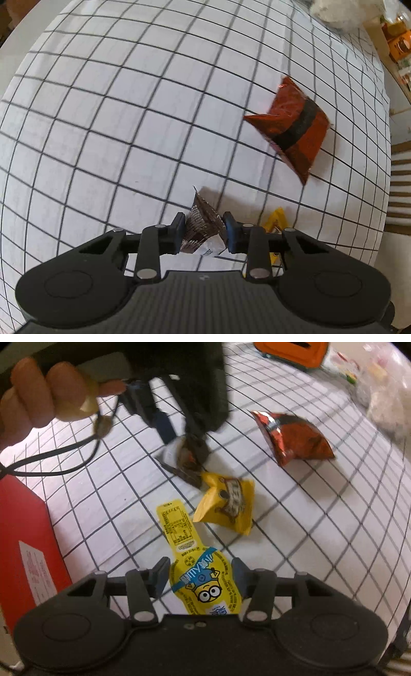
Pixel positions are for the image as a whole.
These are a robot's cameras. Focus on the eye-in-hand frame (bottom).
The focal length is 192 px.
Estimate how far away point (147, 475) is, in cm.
20.8
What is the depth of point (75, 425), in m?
0.255
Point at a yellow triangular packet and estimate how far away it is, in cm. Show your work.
Location: (226, 504)
Opposite edges: (202, 498), (252, 509)
Apparent size = √((252 − 202)² + (509 − 498)²) = 51 px
True size ≈ 4.9 cm
Distance from the camera = focal length × true size / apparent size = 192 × 4.9 / 51 = 18.4 cm
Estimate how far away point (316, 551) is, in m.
0.172
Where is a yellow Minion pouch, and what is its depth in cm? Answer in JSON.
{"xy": [205, 581], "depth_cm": 12.9}
